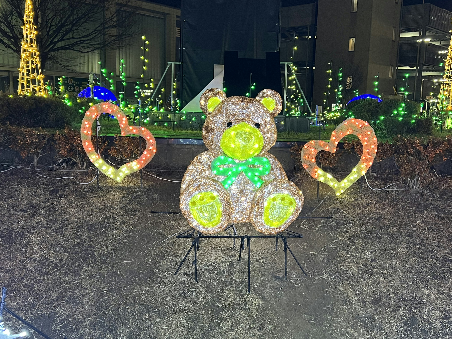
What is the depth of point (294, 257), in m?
3.431
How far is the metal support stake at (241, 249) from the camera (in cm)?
371.1
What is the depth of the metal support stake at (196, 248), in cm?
339.3
